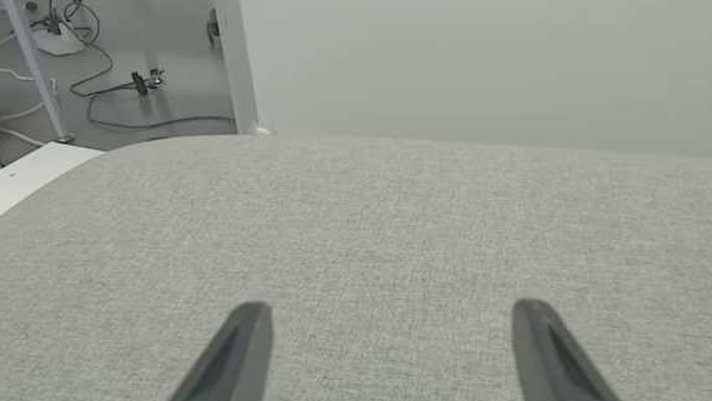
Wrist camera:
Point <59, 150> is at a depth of 0.887 meters.
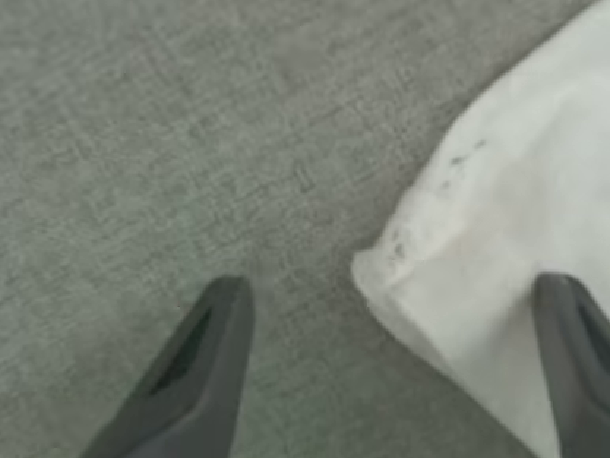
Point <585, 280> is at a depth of 0.105 meters.
